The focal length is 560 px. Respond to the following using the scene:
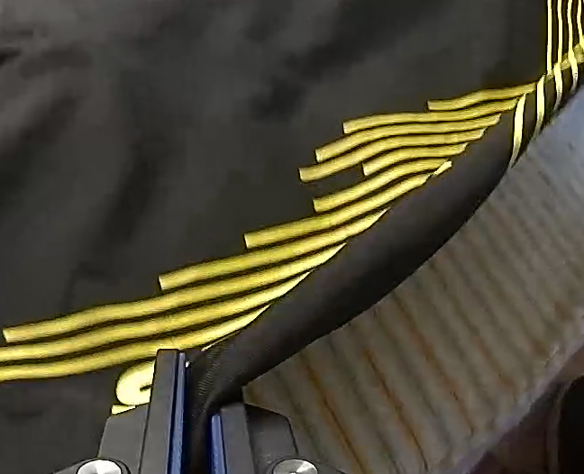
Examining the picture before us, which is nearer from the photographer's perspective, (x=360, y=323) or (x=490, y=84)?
(x=360, y=323)

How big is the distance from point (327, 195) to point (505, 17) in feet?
0.51

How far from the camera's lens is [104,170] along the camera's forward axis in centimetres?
17.3

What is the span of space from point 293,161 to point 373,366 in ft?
0.24

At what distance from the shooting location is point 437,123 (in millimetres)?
209

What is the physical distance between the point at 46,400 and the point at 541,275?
16.6cm

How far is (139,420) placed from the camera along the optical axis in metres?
0.10

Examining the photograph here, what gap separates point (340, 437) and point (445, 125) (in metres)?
0.12

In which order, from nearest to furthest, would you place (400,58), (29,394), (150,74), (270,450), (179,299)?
(270,450), (29,394), (179,299), (150,74), (400,58)

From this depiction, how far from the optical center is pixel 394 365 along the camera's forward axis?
0.525 ft

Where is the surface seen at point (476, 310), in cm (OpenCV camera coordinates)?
(6.1, 2.4, 17.4)

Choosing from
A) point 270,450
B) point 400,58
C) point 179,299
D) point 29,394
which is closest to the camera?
point 270,450

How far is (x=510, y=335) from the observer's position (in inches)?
6.71

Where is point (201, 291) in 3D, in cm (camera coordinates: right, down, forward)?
(-2.6, 1.6, 16.0)

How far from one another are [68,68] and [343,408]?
0.500ft

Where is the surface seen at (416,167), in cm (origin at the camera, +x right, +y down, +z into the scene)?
(4.5, -2.5, 19.5)

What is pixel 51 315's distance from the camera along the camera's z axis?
14.8 centimetres

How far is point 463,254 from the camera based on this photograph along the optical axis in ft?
0.60

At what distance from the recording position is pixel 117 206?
168mm

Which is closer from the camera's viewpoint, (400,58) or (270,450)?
(270,450)

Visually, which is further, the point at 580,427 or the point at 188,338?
the point at 580,427

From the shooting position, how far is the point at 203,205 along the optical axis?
17.4 centimetres

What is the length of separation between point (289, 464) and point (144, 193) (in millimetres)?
112
